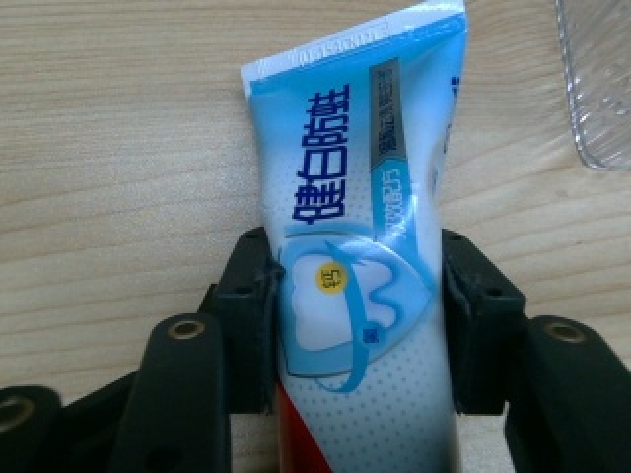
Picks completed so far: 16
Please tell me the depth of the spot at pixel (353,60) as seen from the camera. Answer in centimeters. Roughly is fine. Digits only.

10

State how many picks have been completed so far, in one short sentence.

16 picks have been completed so far.

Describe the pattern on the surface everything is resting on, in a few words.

light wood grain

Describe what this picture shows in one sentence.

A black two-fingered gripper is around a light-blue and white toothpaste tube with Chinese lettering, above a light wooden surface with a clear, ridged plastic item at the upper right.

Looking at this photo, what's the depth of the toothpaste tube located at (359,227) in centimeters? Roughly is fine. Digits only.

9

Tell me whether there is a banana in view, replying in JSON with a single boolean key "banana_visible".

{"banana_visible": false}

